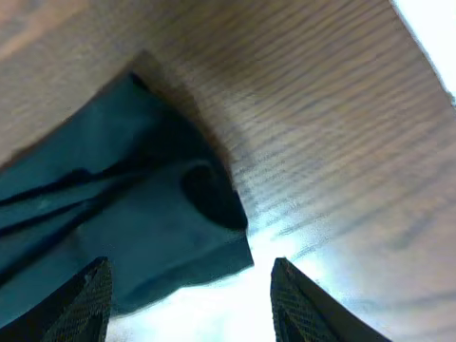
The dark fabric at <119, 194> lies to the gripper's left.
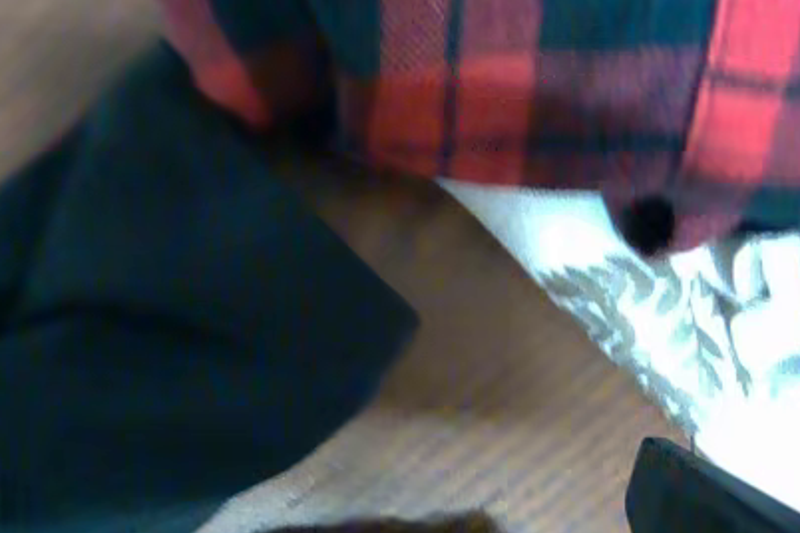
The cloth at <671, 52> lies to the gripper's right.
